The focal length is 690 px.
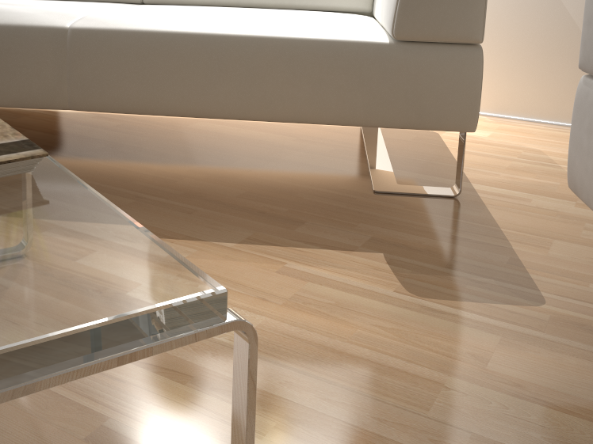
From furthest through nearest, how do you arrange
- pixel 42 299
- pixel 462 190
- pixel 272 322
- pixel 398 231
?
pixel 462 190
pixel 398 231
pixel 272 322
pixel 42 299

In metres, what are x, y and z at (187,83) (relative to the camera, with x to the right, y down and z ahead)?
(-0.23, -0.29, 1.45)

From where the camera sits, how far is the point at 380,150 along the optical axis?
201 centimetres

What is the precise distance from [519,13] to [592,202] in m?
1.62

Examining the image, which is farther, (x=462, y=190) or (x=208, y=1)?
(x=208, y=1)

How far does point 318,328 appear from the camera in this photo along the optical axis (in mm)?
1062

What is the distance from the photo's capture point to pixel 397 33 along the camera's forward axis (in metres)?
1.40

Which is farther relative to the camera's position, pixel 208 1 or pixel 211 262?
pixel 208 1

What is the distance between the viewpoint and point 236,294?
1146mm

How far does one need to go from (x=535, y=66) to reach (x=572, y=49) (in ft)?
0.45

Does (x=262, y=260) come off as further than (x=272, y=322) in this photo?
Yes

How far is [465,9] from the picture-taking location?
4.49 feet

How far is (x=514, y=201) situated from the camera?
1.65 metres

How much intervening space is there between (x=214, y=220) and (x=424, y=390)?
642 millimetres

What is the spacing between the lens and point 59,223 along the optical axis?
2.35ft

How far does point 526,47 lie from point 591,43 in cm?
156

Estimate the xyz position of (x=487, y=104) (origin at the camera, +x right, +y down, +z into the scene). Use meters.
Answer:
(0.71, -0.43, 2.57)

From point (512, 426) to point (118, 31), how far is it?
105cm

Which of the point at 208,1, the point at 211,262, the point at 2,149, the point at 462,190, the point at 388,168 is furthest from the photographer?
the point at 208,1

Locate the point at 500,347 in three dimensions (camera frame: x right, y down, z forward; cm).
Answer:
(29, 17, 104)

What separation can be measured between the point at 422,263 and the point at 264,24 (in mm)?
614

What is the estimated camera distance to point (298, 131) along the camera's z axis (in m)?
2.21

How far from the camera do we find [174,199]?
155 cm
